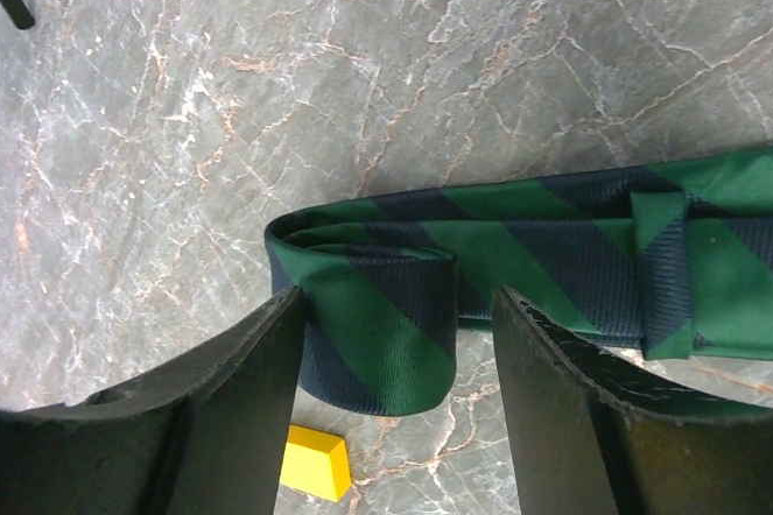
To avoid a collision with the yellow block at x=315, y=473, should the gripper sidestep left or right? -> right
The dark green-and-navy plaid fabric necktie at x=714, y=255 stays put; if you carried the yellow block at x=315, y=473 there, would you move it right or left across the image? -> right
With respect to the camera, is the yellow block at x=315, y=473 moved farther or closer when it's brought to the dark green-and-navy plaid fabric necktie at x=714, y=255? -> closer
